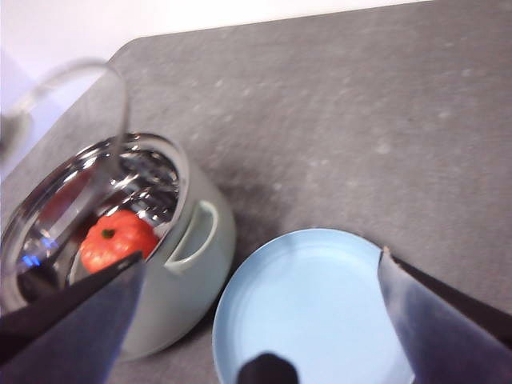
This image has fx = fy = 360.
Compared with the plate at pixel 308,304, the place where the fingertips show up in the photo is higher.
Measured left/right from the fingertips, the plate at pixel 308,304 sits 0.049 m right.
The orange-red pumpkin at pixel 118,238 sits 0.294 m from the gripper's fingertips.
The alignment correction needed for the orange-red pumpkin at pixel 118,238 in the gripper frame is 0.152 m left and 0.114 m down.
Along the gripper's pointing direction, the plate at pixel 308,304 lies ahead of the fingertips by 0.194 m.
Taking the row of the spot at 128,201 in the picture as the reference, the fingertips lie below it.
